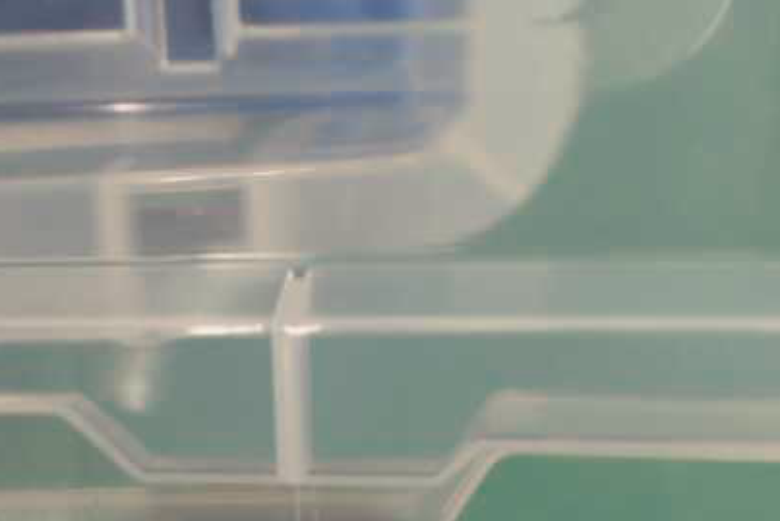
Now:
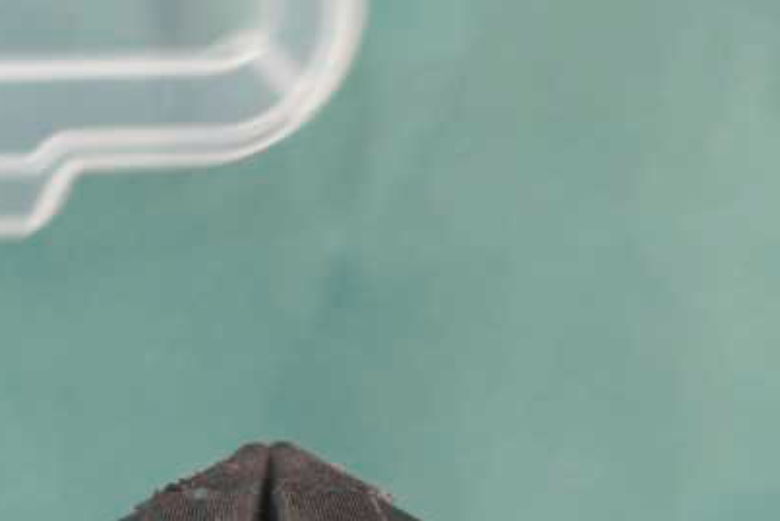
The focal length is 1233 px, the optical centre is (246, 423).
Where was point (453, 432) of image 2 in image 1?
out of view
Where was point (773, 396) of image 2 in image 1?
out of view
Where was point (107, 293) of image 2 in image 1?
out of view
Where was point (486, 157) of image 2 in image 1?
out of view
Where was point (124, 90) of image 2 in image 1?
out of view
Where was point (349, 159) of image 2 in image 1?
out of view
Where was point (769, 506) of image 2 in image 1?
out of view
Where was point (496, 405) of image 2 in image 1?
out of view
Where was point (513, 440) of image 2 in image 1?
out of view
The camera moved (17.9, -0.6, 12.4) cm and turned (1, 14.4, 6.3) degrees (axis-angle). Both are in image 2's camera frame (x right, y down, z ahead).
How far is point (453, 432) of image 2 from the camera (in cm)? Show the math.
Same point in image 1: out of view, so can't triangulate
Depth ≈ 25.5 cm
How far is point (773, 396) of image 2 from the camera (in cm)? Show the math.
Same point in image 1: out of view, so can't triangulate
Depth ≈ 26.6 cm
